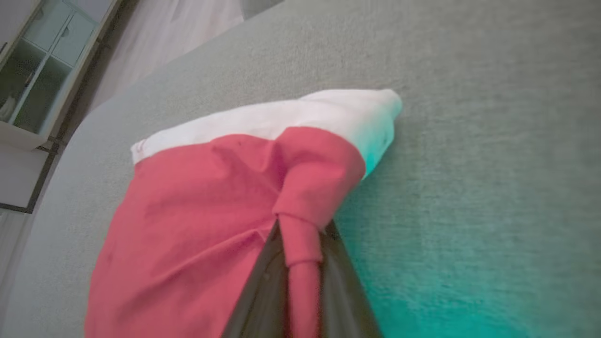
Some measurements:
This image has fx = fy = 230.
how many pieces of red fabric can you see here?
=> there's one piece of red fabric.
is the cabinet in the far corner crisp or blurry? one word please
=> blurry
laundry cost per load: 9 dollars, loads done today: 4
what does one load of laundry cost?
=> one load of laundry costs 9 dollars.
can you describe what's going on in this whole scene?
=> a dark gripper at the bottom is pinching a fold of red fabric with a white band along its edge, on a grey surface. there's a teal glow on the right side, and a pale floor and a glass-fronted cabinet show in the top left corner.
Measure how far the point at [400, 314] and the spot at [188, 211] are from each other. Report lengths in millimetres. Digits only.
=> 95
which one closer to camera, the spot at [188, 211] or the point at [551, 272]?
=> point at [551, 272]
